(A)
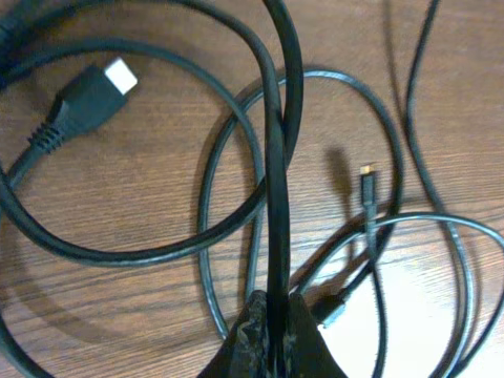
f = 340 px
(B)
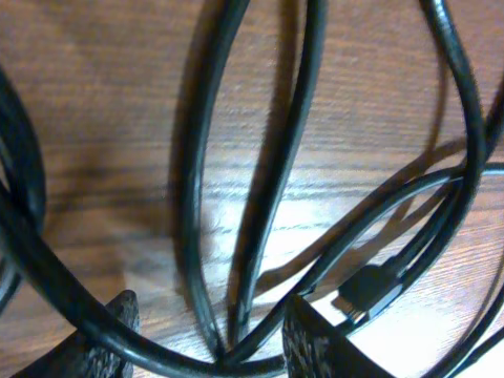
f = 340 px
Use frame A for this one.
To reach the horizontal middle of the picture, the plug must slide right.
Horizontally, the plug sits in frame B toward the right.
